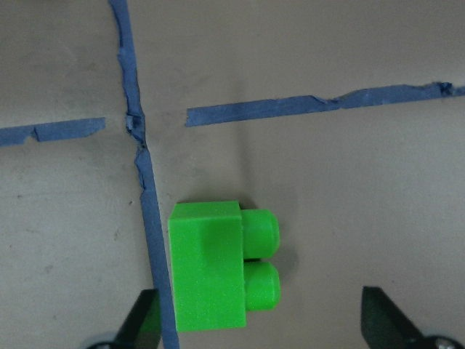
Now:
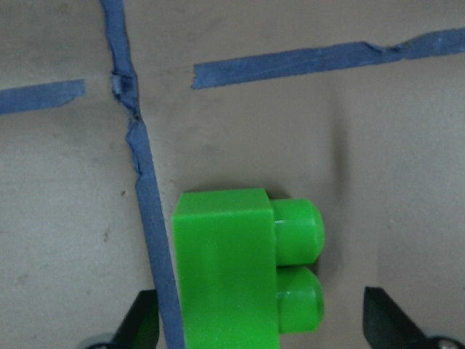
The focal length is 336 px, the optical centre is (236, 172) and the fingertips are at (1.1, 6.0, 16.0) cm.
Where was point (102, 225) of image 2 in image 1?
[113, 227]
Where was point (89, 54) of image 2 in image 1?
[109, 99]
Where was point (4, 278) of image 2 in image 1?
[33, 268]
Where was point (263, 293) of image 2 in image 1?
[234, 280]
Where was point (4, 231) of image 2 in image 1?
[36, 231]
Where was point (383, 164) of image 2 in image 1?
[327, 185]
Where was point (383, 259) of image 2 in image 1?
[329, 257]
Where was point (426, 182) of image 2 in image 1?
[360, 199]
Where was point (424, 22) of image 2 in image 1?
[355, 82]
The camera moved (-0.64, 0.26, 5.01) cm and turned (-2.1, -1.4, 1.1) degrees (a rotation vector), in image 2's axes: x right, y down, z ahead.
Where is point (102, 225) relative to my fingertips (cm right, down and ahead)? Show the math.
Same point in image 1: (113, 227)
Lens distortion: small
Without the rotation = (113, 227) rotated by (2.1, 1.4, -1.1) degrees = (124, 216)
Shift in x = 124 - 102 = 22 px
Pixels from centre = 124 - 236 = -112 px
Depth = (focal length × move right - pixels from centre × move ahead) / shift = (336 × (-0.64) - (-112) × 5.01) / 22 = (-215.04 - (-561.12)) / 22 = 346.08 / 22 = 15.7 cm
Right of the camera = (x - centre x) × depth / focal length = (102 - 236) × 15.7 / 336 = -6.3 cm
Down from the camera = (y - centre y) × depth / focal length = (225 - 172) × 15.7 / 336 = 2.5 cm
Offset = (right, down, depth) - fingertips = (-6.3, 2.5, 15.7) - (1.1, 6.0, 16.0) = (-7.4, -3.5, -0.3) cm
Between the fingers? no
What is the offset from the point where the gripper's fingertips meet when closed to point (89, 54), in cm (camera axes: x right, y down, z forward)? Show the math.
Same point in image 1: (109, 99)
Lens distortion: small
Without the rotation = (109, 99) rotated by (2.1, 1.4, -1.1) degrees = (116, 89)
Shift in y = 89 - 54 = 35 px
Pixels from centre = 89 - 172 = -83 px
Depth = (focal length × move down - pixels from centre × move ahead) / shift = (336 × 0.26 - (-83) × 5.01) / 35 = (87.36 - (-415.83)) / 35 = 503.19 / 35 = 14.4 cm
Right of the camera = (x - centre x) × depth / focal length = (89 - 236) × 14.4 / 336 = -6.3 cm
Down from the camera = (y - centre y) × depth / focal length = (54 - 172) × 14.4 / 336 = -5.1 cm
Offset = (right, down, depth) - fingertips = (-6.3, -5.1, 14.4) - (1.1, 6.0, 16.0) = (-7.4, -11.1, -1.6) cm
Between the fingers? no
